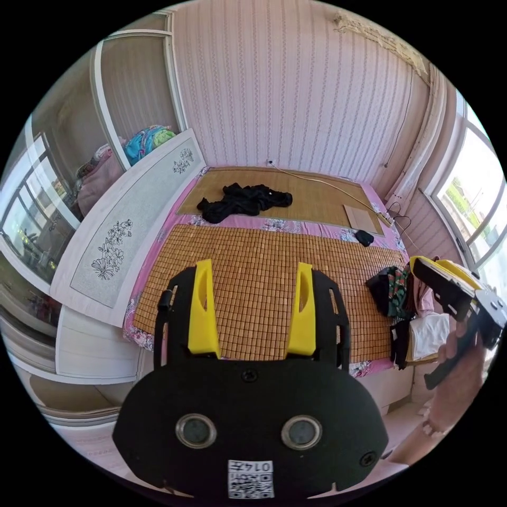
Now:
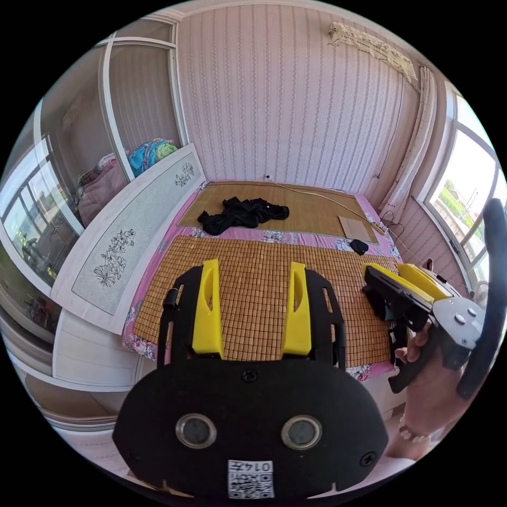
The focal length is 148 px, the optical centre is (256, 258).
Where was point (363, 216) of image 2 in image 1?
[369, 206]
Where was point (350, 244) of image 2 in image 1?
[355, 234]
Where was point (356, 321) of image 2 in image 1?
[359, 316]
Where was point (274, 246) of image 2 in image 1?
[276, 235]
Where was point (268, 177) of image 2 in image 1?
[270, 162]
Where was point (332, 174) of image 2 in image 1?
[338, 160]
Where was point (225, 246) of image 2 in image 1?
[225, 234]
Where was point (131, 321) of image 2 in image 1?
[131, 313]
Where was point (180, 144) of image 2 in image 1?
[179, 130]
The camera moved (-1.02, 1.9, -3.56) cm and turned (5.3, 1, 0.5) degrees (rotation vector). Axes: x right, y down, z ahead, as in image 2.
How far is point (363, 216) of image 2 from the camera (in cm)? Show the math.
In image 1: (369, 206)
Lens distortion: too large to triangulate
Depth by eye ~ 122.8 cm
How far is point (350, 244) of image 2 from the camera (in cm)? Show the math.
In image 1: (355, 234)
Lens distortion: too large to triangulate
Depth by eye ~ 103.0 cm
